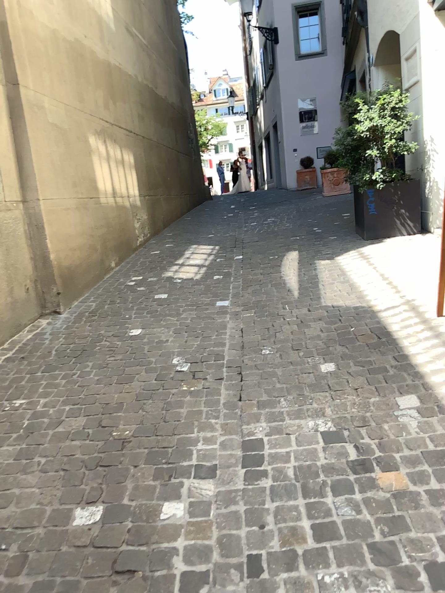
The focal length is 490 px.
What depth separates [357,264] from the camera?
15.0 ft

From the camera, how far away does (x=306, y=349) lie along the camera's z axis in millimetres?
3100

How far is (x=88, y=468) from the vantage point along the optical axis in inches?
85.9

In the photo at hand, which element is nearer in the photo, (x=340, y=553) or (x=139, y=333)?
(x=340, y=553)

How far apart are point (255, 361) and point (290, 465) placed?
1.04 metres

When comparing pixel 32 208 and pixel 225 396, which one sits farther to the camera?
pixel 32 208

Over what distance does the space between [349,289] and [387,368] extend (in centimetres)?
136

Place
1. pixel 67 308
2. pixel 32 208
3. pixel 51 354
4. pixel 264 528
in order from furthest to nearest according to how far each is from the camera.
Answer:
pixel 67 308
pixel 32 208
pixel 51 354
pixel 264 528

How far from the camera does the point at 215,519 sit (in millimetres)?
1842

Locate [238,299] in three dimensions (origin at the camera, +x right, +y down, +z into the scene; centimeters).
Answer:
(13, 3, 420)

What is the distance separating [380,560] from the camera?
62.1 inches

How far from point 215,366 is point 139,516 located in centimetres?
126

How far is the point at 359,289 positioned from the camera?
12.9ft

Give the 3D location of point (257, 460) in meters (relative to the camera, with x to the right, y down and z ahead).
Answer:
(0.15, 0.72, 2.13)

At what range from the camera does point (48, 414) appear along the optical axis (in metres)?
2.64

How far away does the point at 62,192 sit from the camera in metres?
4.46

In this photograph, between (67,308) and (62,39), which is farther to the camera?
(62,39)

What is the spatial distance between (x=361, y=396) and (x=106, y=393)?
55.0 inches

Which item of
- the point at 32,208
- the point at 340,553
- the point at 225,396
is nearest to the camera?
the point at 340,553

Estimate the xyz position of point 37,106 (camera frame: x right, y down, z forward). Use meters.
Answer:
(-1.57, -1.58, 4.16)

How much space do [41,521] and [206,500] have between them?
636mm

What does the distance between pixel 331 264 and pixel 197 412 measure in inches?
104

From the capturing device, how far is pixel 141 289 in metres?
4.73
